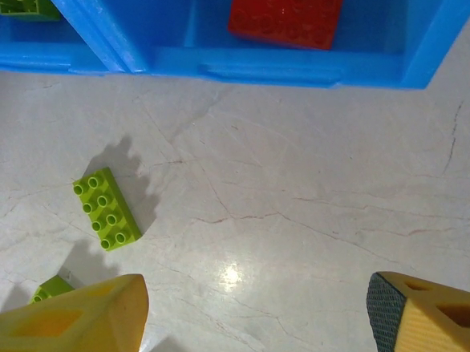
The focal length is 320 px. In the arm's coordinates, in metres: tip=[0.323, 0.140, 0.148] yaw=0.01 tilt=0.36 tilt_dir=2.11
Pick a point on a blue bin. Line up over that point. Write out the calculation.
Blue bin: at (157, 26)
Spot straight below the gripper: (292, 192)
Error right in the image ≈ -0.070 m
Error up in the image ≈ 0.103 m
Image right, in the arm's axes = (cos(yaw), sin(yaw)) = (cos(0.01), sin(0.01)) = (1.000, 0.010)
Image up, in the arm's axes = (-sin(yaw), cos(yaw)) = (-0.010, 1.000)
Move = error right × image right + error up × image up = -0.070 × (1.000, 0.010) + 0.103 × (-0.010, 1.000) = (-0.071, 0.102) m
Goal = tip + move = (0.323, 0.140) + (-0.071, 0.102) = (0.252, 0.242) m
Distance to move = √((-0.071)² + 0.102²) = 0.124 m
Lined up before moving (within 0.02 m)? 0.124 ≥ 0.02, so no
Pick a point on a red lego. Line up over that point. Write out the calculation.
Red lego: at (282, 14)
Spot straight below the gripper: (292, 192)
Error right in the image ≈ -0.004 m
Error up in the image ≈ 0.112 m
Image right, in the arm's axes = (cos(yaw), sin(yaw)) = (cos(0.01), sin(0.01)) = (1.000, 0.010)
Image up, in the arm's axes = (-sin(yaw), cos(yaw)) = (-0.010, 1.000)
Move = error right × image right + error up × image up = -0.004 × (1.000, 0.010) + 0.112 × (-0.010, 1.000) = (-0.005, 0.112) m
Goal = tip + move = (0.323, 0.140) + (-0.005, 0.112) = (0.318, 0.252) m
Distance to move = √((-0.005)² + 0.112²) = 0.112 m
Lined up before moving (within 0.02 m)? 0.112 ≥ 0.02, so no
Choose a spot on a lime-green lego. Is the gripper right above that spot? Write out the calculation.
Lime-green lego: at (113, 222)
Spot straight below the gripper: (292, 192)
Error right in the image ≈ -0.140 m
Error up in the image ≈ -0.026 m
Image right, in the arm's axes = (cos(yaw), sin(yaw)) = (cos(0.01), sin(0.01)) = (1.000, 0.010)
Image up, in the arm's axes = (-sin(yaw), cos(yaw)) = (-0.010, 1.000)
Move = error right × image right + error up × image up = -0.140 × (1.000, 0.010) + (-0.026) × (-0.010, 1.000) = (-0.140, -0.027) m
Goal = tip + move = (0.323, 0.140) + (-0.140, -0.027) = (0.183, 0.113) m
Distance to move = √((-0.140)² + (-0.027)²) = 0.143 m
Lined up (within 0.02 m)? 0.143 ≥ 0.02, so no
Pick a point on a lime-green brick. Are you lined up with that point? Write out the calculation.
Lime-green brick: at (56, 286)
Spot straight below the gripper: (292, 192)
Error right in the image ≈ -0.207 m
Error up in the image ≈ -0.090 m
Image right, in the arm's axes = (cos(yaw), sin(yaw)) = (cos(0.01), sin(0.01)) = (1.000, 0.010)
Image up, in the arm's axes = (-sin(yaw), cos(yaw)) = (-0.010, 1.000)
Move = error right × image right + error up × image up = -0.207 × (1.000, 0.010) + (-0.090) × (-0.010, 1.000) = (-0.206, -0.092) m
Goal = tip + move = (0.323, 0.140) + (-0.206, -0.092) = (0.117, 0.048) m
Distance to move = √((-0.206)² + (-0.092)²) = 0.226 m
Lined up (within 0.02 m)? 0.226 ≥ 0.02, so no
